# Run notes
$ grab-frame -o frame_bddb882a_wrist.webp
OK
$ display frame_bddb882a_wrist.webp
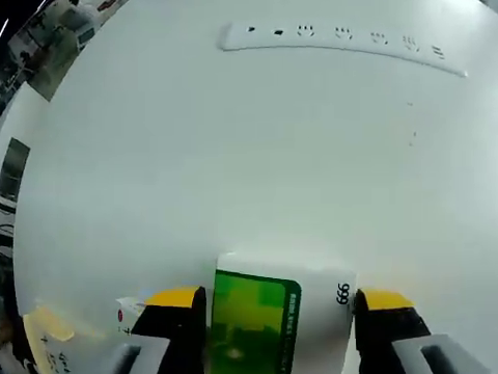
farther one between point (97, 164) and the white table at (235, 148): point (97, 164)
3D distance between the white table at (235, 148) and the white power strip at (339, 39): 17.3 cm
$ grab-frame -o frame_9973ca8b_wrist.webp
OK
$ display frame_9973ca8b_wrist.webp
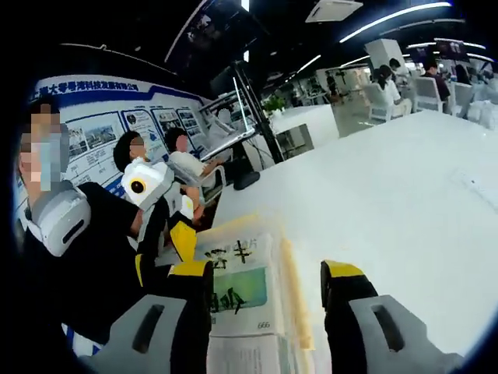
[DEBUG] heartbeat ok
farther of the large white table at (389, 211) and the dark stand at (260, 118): the dark stand
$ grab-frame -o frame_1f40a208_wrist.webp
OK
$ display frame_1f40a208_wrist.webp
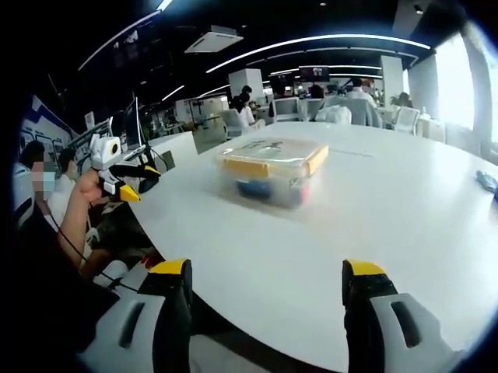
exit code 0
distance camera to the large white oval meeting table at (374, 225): 23.3 cm
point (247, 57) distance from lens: 383.1 cm
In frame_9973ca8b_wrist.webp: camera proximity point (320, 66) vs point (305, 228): point (305, 228)
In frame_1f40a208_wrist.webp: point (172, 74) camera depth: 347.2 cm
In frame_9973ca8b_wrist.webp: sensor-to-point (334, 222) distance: 27.0 cm
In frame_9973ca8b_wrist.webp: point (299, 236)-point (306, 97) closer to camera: point (299, 236)
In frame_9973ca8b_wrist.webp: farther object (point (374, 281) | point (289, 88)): point (289, 88)
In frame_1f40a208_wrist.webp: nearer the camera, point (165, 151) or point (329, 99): point (329, 99)
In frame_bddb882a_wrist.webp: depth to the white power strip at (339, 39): 18.9 cm
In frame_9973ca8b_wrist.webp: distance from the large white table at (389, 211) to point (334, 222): 10.6 cm
